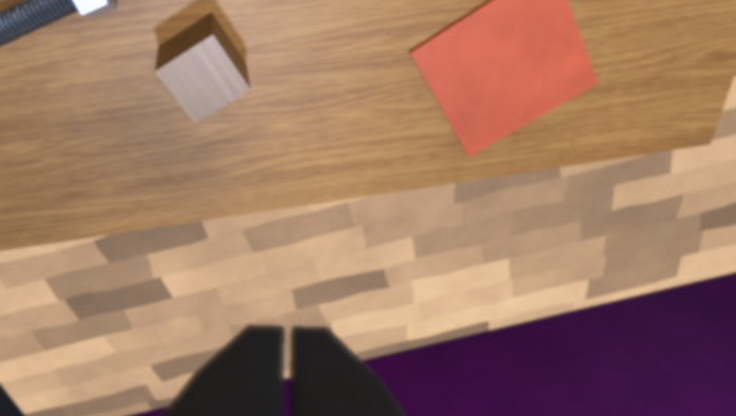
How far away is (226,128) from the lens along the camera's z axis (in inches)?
14.31

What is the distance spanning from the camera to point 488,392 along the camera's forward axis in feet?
2.241

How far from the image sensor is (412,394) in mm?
689

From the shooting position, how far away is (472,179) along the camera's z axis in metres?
0.429

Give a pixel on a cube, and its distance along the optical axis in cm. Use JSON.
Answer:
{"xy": [202, 67], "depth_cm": 30.2}

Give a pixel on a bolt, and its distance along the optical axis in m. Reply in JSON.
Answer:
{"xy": [38, 10], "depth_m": 0.281}

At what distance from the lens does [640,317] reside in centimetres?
73.8

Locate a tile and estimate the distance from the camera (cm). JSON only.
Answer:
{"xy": [506, 60], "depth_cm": 37.8}

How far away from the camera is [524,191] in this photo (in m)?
0.446

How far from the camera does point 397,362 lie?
724mm

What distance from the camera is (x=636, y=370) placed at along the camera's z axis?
68.6 cm
